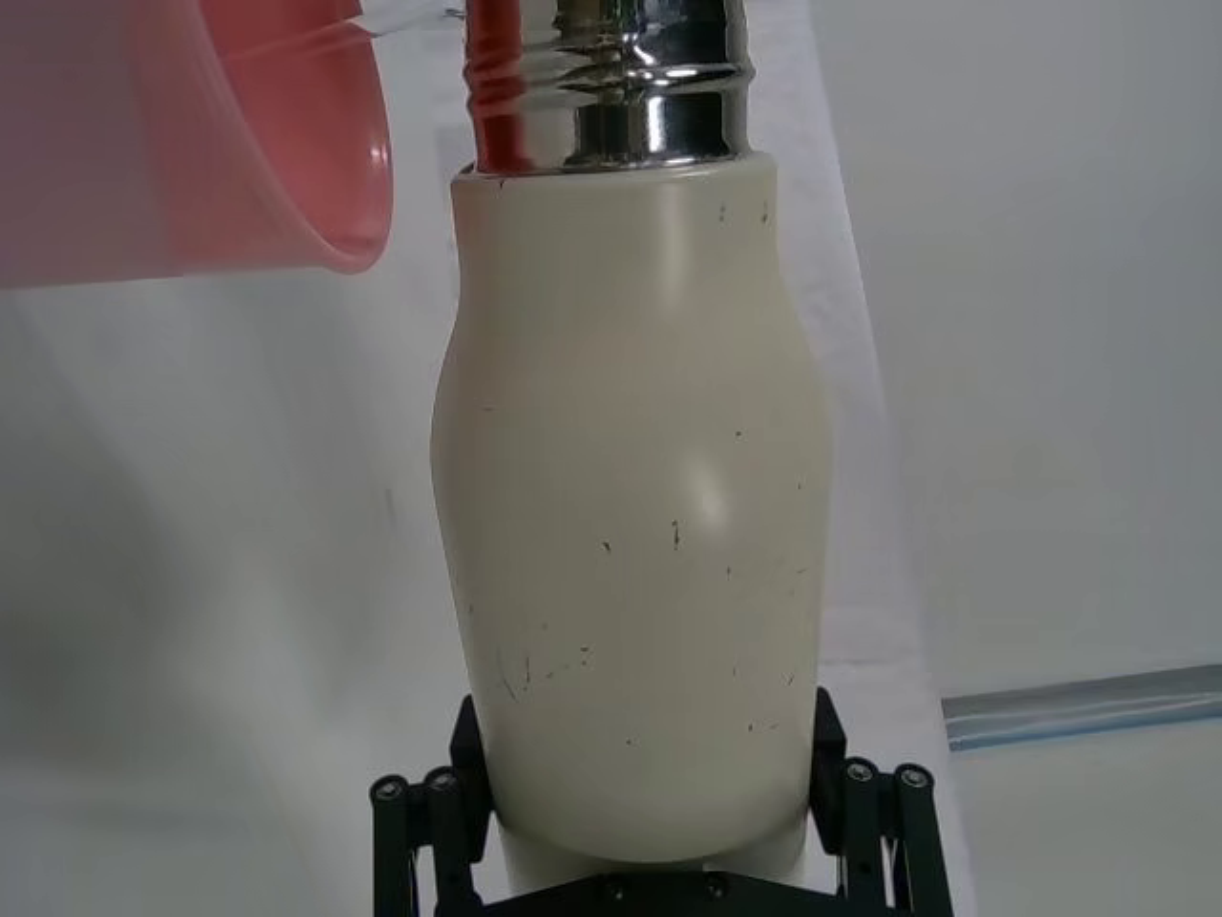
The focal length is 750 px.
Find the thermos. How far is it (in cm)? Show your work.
Pixel: (631, 518)
Opposite edges: (432, 432), (829, 432)
Apparent size = 829 - 432 = 397 px
True size ≈ 6.5 cm
Distance = focal length * true size / apparent size = 750 * 6.5 / 397 = 12.3 cm
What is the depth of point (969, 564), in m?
0.740
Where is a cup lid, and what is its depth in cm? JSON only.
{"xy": [608, 81], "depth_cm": 9.6}
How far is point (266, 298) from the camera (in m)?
0.265
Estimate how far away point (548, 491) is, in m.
0.112
